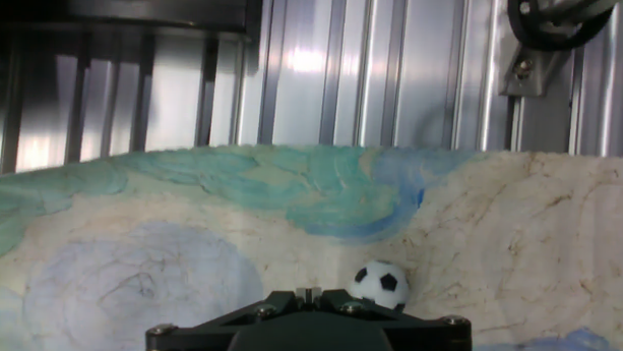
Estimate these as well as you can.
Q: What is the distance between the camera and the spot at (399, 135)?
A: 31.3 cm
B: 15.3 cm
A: A
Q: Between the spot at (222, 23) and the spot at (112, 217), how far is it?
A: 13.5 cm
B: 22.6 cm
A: A
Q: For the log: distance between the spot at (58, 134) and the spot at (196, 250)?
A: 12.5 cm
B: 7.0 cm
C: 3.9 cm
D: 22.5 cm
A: A
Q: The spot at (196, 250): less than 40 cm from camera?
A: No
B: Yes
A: B
